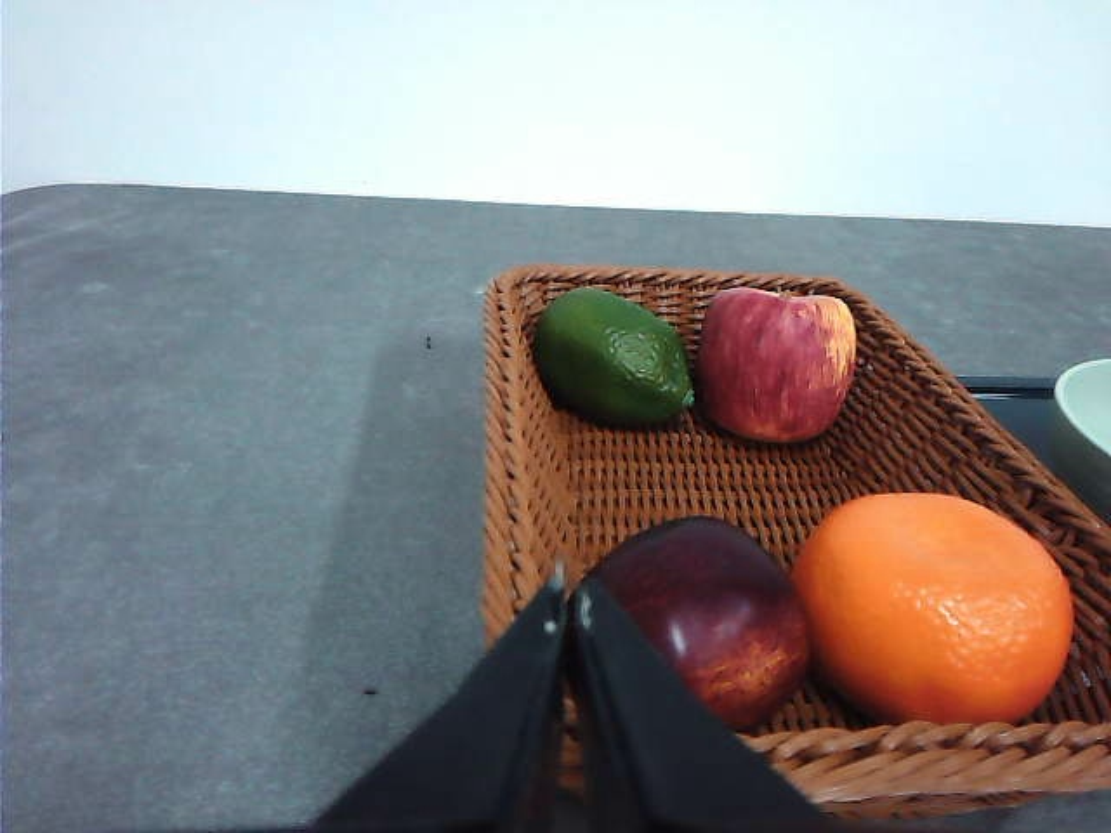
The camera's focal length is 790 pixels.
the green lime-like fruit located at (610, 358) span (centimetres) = 8
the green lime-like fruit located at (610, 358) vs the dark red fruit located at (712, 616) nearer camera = dark red fruit
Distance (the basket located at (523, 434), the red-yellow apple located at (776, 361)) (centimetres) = 13
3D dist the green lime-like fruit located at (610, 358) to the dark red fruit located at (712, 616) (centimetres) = 17
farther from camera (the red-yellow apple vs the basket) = red-yellow apple
